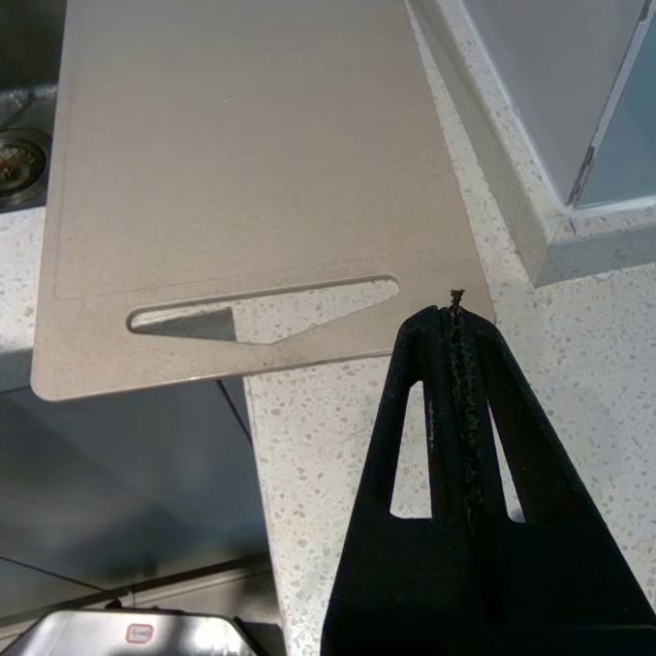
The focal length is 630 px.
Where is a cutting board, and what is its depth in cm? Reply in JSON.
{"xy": [254, 182], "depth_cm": 36.4}
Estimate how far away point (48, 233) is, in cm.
35.0
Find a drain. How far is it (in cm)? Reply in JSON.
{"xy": [0, 166], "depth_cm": 66.2}
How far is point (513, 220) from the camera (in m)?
0.33
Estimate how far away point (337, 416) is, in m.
0.30
